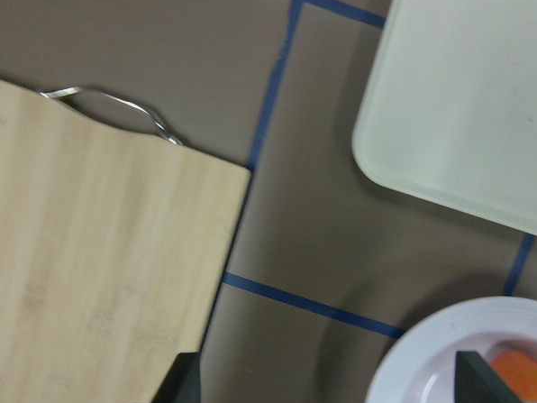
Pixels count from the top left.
how should the end effector move to reach the white round plate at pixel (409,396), relative to itself
A: left: 9 centimeters, then down: 12 centimeters, then forward: 18 centimeters
B: right: 9 centimeters, then down: 12 centimeters, then forward: 18 centimeters
C: right: 9 centimeters, then up: 12 centimeters, then forward: 18 centimeters
D: left: 9 centimeters, then up: 12 centimeters, then forward: 18 centimeters
-> B
